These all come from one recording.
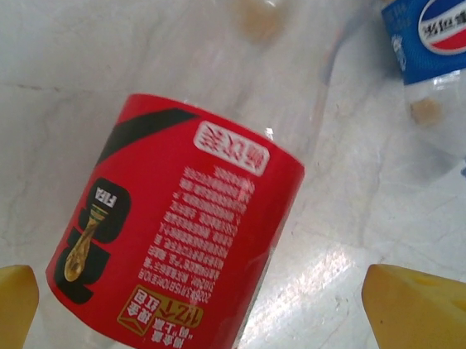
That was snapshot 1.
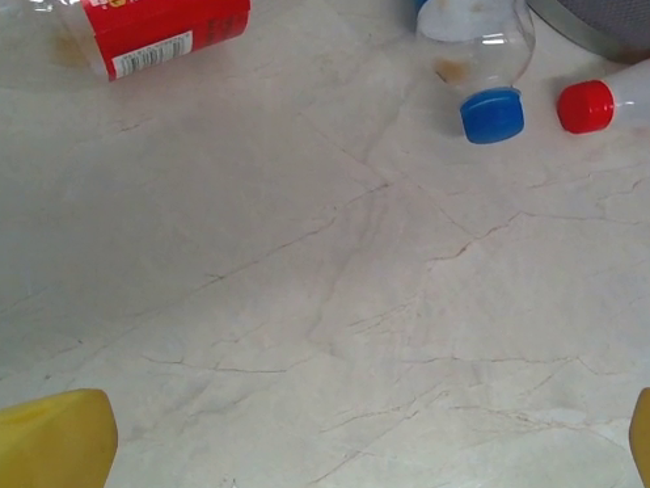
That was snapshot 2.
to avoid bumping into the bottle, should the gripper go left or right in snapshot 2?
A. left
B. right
A. left
